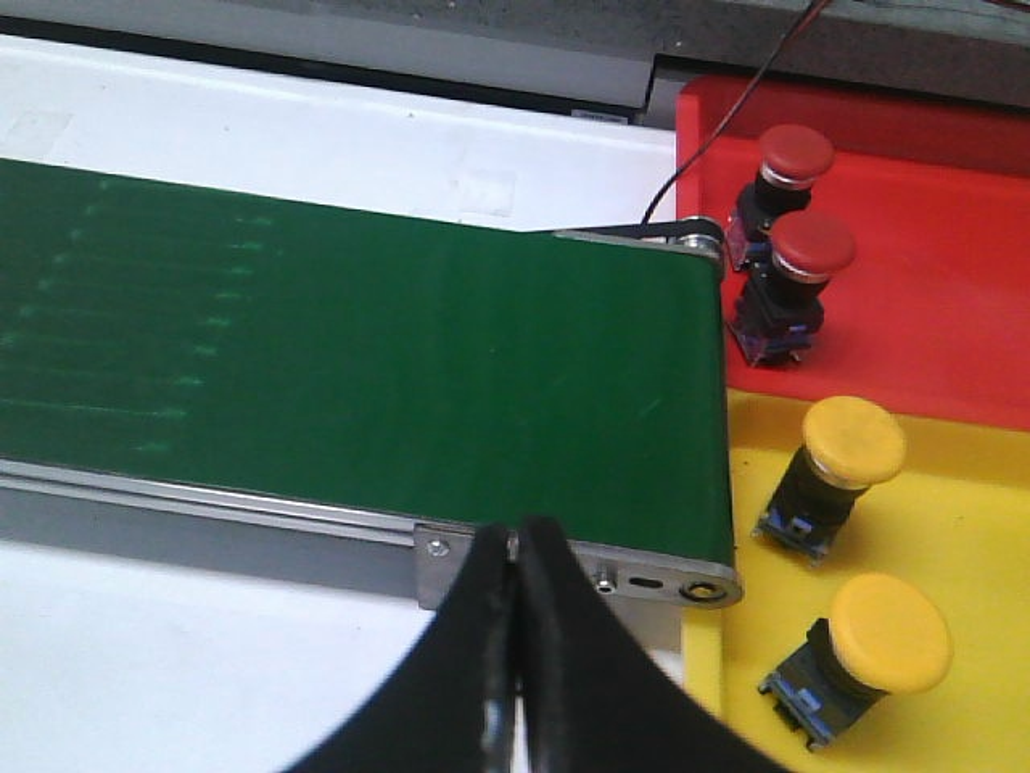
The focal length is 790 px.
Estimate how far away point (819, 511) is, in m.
0.312
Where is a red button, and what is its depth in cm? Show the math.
Pixel: (795, 152)
Endpoints: (759, 140), (830, 164)
Span in the image = √((830 - 759)² + (164 - 140)²) = 75 px
True span ≈ 3.6 cm
Distance from the camera = focal length · true span / span in the image = 790 · 3.6 / 75 = 37.9 cm
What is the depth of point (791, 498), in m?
0.320
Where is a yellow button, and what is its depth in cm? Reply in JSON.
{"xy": [889, 632], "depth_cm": 24.5}
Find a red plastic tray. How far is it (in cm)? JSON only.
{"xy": [924, 334], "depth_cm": 42.7}
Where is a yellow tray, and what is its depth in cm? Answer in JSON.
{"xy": [945, 527], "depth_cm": 35.5}
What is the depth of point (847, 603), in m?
0.252
